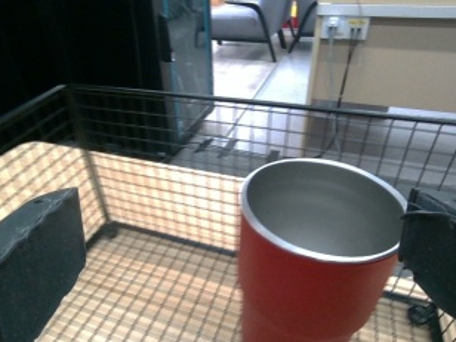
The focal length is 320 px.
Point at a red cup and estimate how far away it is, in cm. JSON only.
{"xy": [322, 210], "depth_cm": 20.9}
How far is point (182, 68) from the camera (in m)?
1.649
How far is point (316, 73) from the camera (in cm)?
138.5
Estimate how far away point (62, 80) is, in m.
1.330
